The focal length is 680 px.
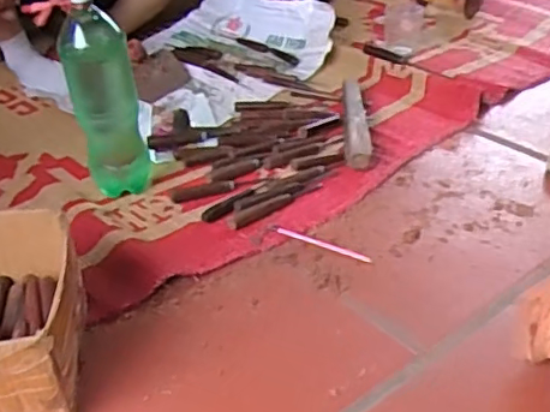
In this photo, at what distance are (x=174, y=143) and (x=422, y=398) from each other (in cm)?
76.4

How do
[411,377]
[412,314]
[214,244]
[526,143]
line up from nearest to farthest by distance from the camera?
1. [411,377]
2. [412,314]
3. [214,244]
4. [526,143]

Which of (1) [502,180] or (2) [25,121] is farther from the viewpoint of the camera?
(2) [25,121]

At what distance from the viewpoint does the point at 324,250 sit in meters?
1.01

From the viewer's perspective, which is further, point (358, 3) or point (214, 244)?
point (358, 3)

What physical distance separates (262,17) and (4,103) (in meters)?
0.74

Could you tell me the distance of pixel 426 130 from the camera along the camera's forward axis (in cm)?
133.8

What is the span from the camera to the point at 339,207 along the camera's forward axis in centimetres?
111.1

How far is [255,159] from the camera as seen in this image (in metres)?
1.25

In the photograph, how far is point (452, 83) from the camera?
1.47 metres

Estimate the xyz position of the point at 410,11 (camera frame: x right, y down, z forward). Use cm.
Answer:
(33.2, -47.9, 172.6)

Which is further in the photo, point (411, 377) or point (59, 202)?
point (59, 202)

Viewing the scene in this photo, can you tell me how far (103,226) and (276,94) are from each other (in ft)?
1.95

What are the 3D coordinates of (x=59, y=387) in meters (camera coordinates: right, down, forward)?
(-0.227, 0.191, 0.695)

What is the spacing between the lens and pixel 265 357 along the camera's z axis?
847mm

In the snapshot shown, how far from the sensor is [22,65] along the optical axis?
1.63m

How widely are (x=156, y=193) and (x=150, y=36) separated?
2.968ft

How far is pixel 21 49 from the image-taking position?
1.63m

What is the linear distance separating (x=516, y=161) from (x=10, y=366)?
0.93m

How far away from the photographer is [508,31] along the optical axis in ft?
5.92

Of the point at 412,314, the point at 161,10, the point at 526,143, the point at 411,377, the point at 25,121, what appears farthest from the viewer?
the point at 161,10

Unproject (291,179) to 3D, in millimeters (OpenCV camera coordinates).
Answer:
(28, -45, 1192)

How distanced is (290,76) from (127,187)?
1.938ft
